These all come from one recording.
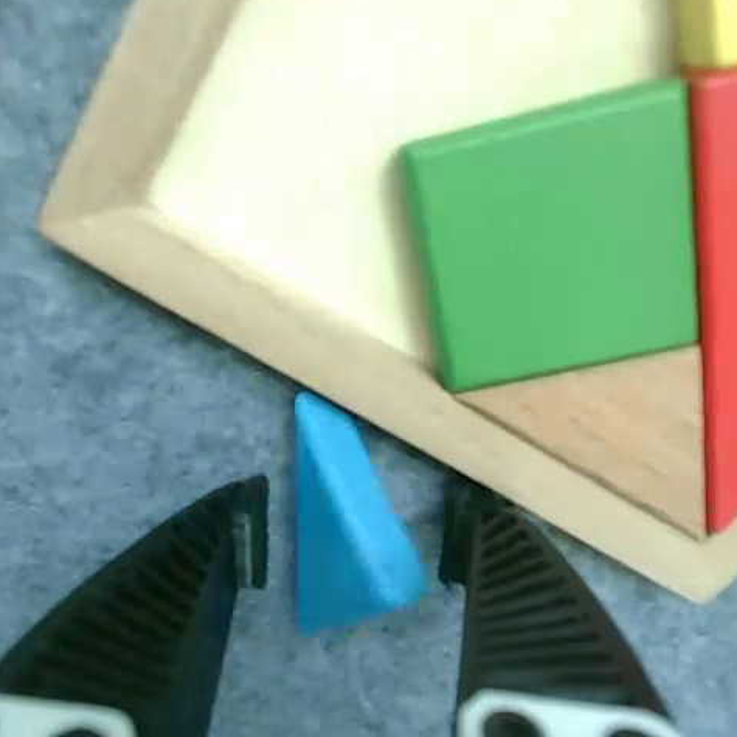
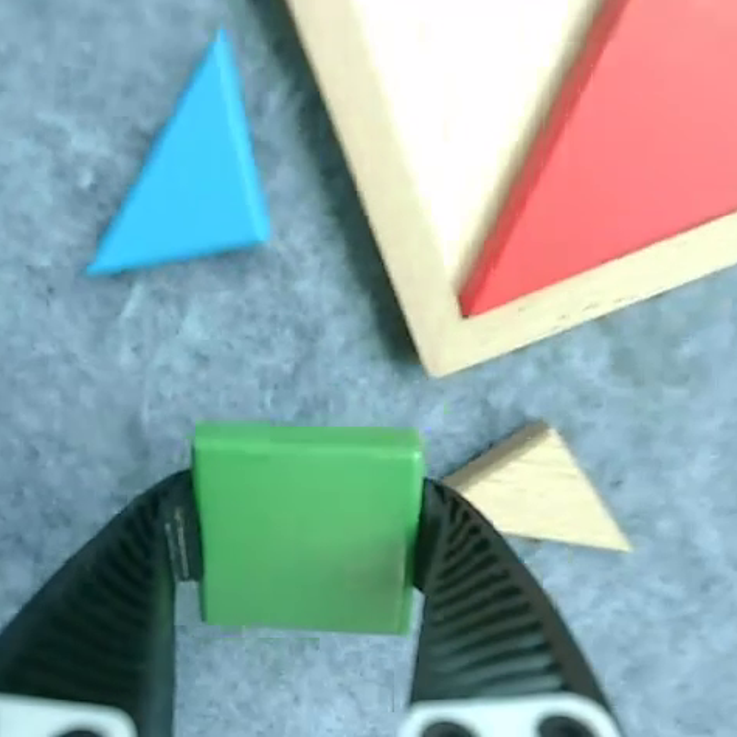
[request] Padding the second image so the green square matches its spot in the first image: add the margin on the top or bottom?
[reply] bottom
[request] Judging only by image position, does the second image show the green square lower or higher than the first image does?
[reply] lower
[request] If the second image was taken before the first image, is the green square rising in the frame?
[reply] yes
